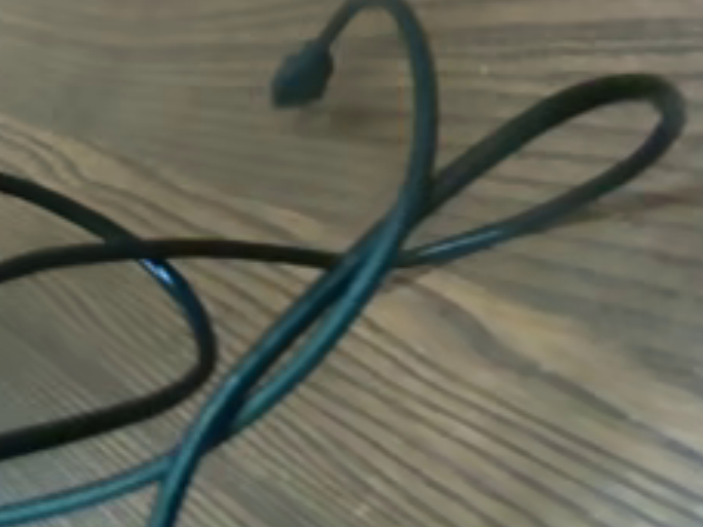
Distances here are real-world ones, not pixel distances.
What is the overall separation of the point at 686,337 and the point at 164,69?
223 millimetres

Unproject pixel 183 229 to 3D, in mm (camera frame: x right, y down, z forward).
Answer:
(-58, -11, 337)

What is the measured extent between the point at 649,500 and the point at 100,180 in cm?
23.8

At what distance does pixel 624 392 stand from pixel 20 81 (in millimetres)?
316

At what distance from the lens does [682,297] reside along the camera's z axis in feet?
0.750

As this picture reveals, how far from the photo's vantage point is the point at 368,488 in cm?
25.7

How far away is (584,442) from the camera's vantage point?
0.229 metres

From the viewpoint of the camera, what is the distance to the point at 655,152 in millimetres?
243

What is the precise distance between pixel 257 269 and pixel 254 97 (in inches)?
2.52

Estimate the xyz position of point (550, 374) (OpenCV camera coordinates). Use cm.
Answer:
(4.5, 2.6, 24.0)

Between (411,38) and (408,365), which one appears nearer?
(408,365)

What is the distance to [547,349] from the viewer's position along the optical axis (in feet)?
0.795

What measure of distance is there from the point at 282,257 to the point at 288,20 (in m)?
0.088

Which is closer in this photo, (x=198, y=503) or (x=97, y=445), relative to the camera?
(x=198, y=503)

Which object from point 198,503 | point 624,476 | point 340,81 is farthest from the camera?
point 340,81

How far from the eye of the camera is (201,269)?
32.5 cm

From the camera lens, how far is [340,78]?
12.42 inches

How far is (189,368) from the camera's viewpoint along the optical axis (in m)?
0.312

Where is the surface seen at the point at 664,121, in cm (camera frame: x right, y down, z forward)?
(7.0, -3.2, 24.5)

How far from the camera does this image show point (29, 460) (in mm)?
347

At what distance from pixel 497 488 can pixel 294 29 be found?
171 millimetres

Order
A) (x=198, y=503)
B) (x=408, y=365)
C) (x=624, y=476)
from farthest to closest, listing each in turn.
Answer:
1. (x=198, y=503)
2. (x=408, y=365)
3. (x=624, y=476)

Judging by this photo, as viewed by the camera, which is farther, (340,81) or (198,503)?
(340,81)
